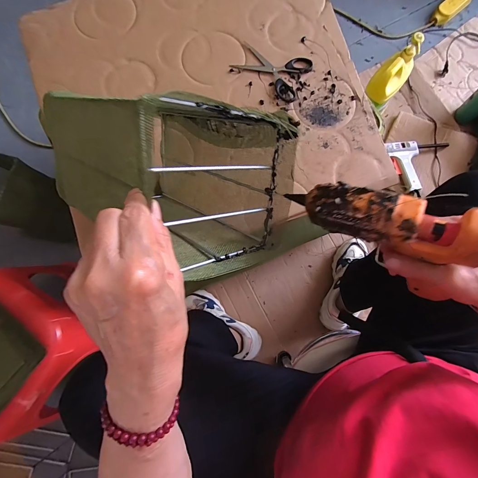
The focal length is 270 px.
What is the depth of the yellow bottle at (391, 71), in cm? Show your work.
Edges: (423, 34), (370, 101)
Actual size across the line of sight ~ 22.4 cm
Size in pixels = sqrt((423 - 370)**2 + (101 - 34)**2) = 85 px
Distance = focal length * actual size / size in pixels = 270 * 22.4 / 85 = 71.2 cm
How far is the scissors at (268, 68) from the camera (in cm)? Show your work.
Edges: (230, 65), (294, 101)
Actual size across the line of sight ~ 13.9 cm
Size in pixels = sqrt((294 - 230)**2 + (101 - 65)**2) = 73 px
Distance = focal length * actual size / size in pixels = 270 * 13.9 / 73 = 51.4 cm
